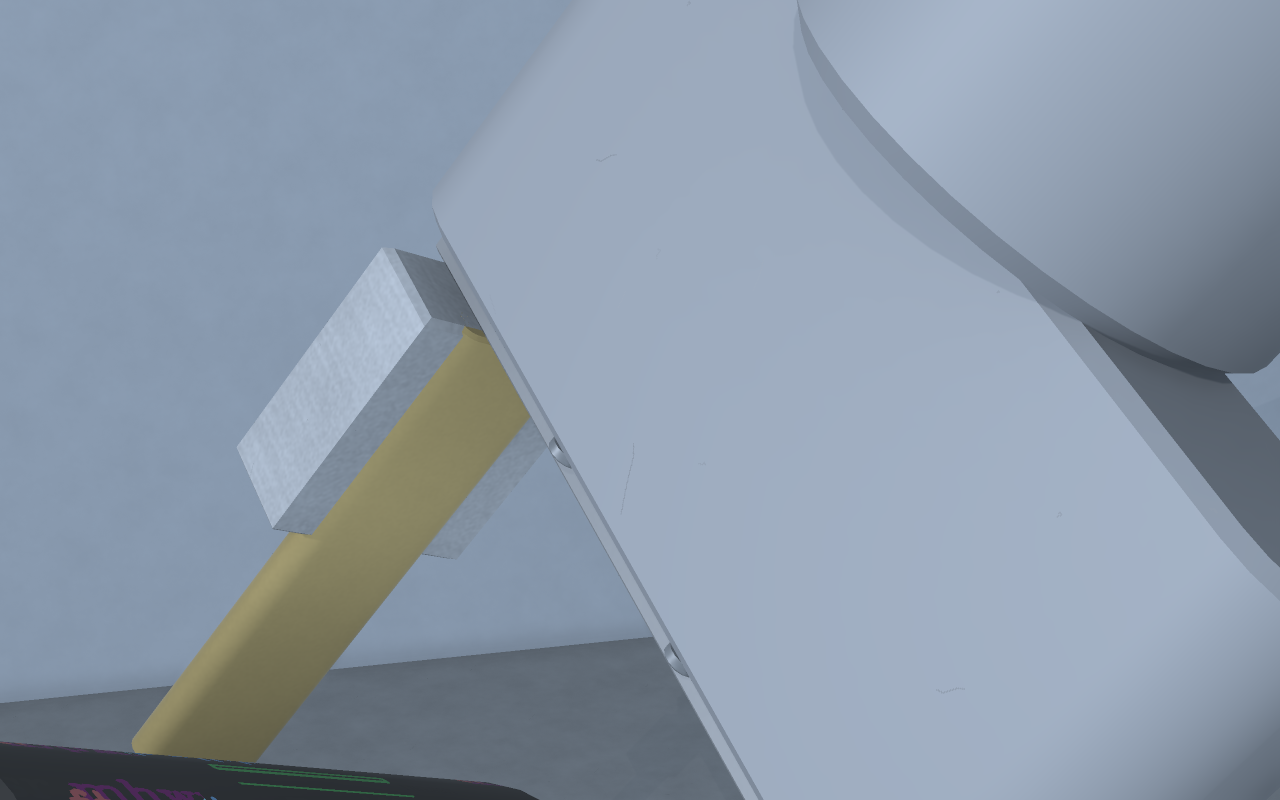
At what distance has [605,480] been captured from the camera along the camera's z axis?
0.28 meters

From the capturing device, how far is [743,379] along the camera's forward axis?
10.56 inches

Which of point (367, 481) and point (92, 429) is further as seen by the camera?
point (92, 429)

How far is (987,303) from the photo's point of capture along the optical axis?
245mm

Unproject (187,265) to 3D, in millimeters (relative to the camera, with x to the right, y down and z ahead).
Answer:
(-609, -181, 3180)

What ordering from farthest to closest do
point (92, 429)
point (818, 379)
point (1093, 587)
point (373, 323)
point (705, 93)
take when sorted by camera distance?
point (92, 429), point (373, 323), point (705, 93), point (818, 379), point (1093, 587)

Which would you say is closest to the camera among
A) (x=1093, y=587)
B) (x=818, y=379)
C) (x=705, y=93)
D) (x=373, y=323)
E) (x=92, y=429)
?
(x=1093, y=587)

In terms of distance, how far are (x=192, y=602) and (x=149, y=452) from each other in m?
0.23

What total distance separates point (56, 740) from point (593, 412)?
10.031ft

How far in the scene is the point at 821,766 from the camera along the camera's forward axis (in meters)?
0.25

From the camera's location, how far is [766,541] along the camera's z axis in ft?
0.86

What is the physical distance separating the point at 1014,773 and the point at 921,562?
0.081 feet

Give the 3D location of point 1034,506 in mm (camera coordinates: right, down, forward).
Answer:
(39, 11, 237)

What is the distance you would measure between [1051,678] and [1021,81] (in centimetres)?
5.8

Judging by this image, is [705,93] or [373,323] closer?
[705,93]

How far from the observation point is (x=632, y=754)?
3.16 m

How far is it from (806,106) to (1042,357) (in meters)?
0.05

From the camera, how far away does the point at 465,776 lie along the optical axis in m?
3.10

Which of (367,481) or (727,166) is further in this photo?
(367,481)

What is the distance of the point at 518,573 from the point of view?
11.269 feet

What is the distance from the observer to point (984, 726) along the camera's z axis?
23.6 cm

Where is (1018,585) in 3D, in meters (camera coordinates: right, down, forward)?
(0.038, 0.019, 0.236)

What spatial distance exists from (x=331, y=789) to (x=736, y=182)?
111 millimetres
